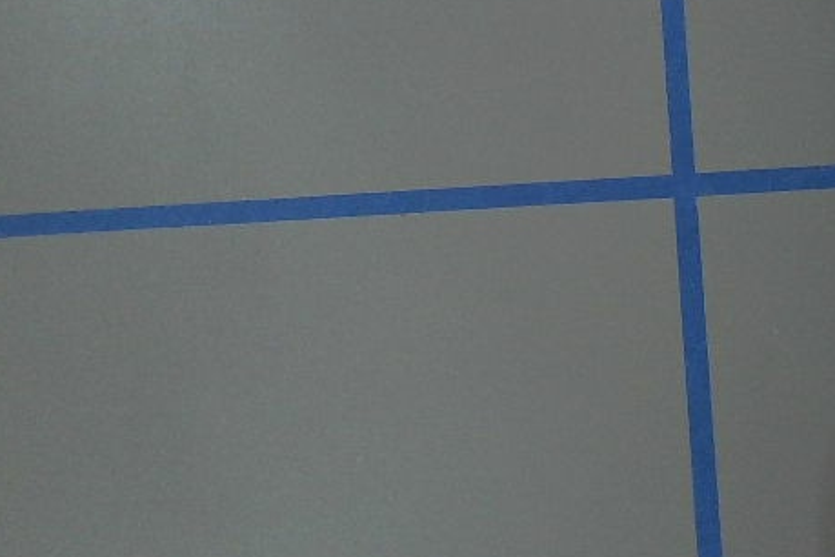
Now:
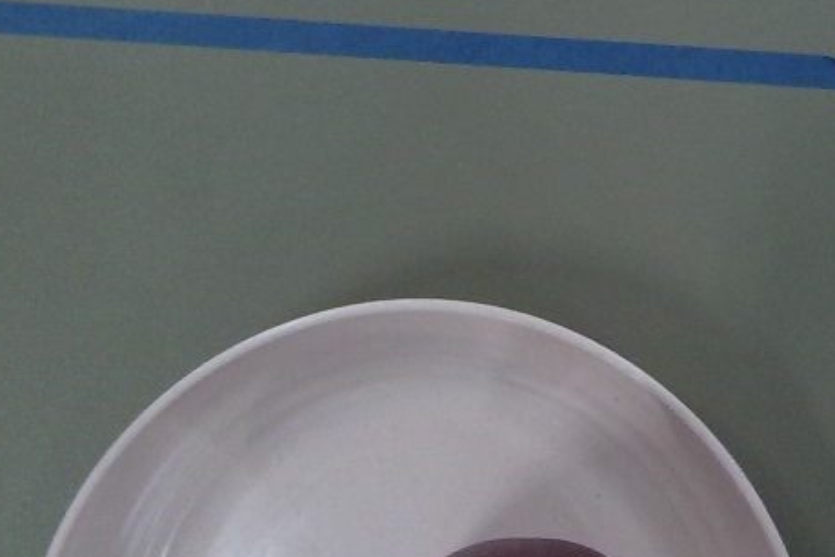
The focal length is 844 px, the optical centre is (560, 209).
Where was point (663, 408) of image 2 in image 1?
out of view
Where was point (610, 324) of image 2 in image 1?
out of view
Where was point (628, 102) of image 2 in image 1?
out of view
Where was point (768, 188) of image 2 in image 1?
out of view
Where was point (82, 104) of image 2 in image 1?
[803, 238]
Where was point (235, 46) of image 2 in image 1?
out of view
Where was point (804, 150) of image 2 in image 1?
out of view
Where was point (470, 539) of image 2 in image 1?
out of view
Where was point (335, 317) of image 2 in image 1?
out of view
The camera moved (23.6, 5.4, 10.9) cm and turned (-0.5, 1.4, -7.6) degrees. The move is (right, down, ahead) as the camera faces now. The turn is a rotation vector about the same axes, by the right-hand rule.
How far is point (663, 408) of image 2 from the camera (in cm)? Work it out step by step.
In image 1: out of view, so can't triangulate
Depth by eye ≈ 21.8 cm
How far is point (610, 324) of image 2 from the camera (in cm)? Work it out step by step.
In image 1: out of view, so can't triangulate
Depth by eye ≈ 24.5 cm
